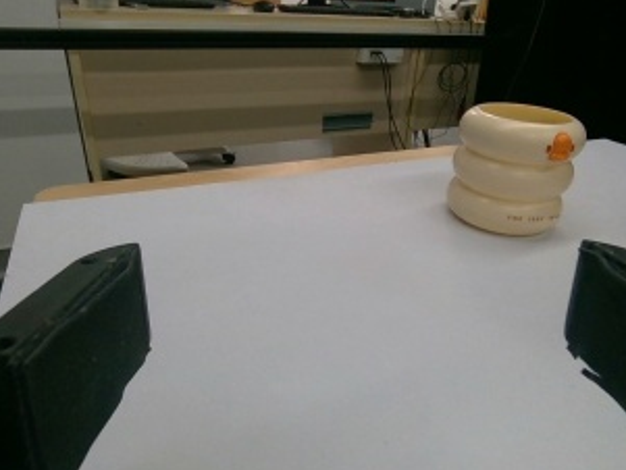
> Could you estimate how far the surface at x=475, y=408 is from the camera? Tell me briefly.
That's 0.23 m.
> How far away from the viewer does the surface at x=279, y=398 sit? Tell me briefly.
Close to 0.23 m.
> The surface at x=238, y=13 from the surface at x=279, y=398, distance? Tell me briefly.
About 1.42 m.
